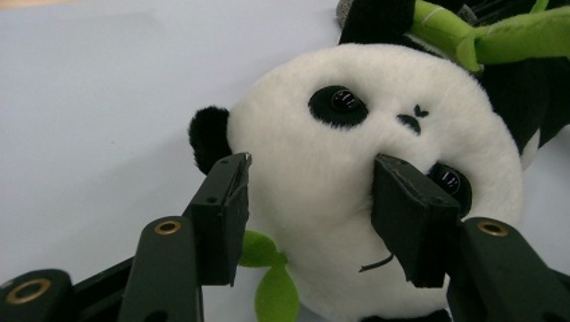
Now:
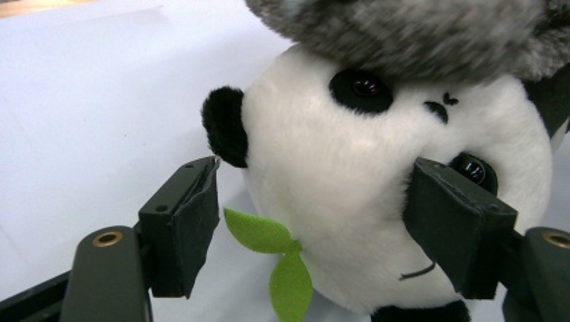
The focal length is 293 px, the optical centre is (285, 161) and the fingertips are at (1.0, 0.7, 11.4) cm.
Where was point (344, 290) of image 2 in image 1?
[329, 301]
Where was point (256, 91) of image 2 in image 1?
[240, 110]
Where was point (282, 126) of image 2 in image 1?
[265, 143]
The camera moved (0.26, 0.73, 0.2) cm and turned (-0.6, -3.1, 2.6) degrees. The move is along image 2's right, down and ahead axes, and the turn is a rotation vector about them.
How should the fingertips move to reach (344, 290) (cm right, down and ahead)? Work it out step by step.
Match in image 1: (329, 301)
Lens distortion: small, but the parallax is too slight for a reliable depth
Estimated depth ~ 10.7 cm
Right of the camera = (x - centre x) * depth / focal length = (344 - 285) * 10.7 / 293 = 2.2 cm
Down from the camera = (y - centre y) * depth / focal length = (290 - 161) * 10.7 / 293 = 4.7 cm
Offset = (right, down, depth) - fingertips = (2.2, 4.7, 10.7) - (1.0, 0.7, 11.4) = (1.2, 4.0, -0.7) cm
Would closing now pinch that exact spot? no
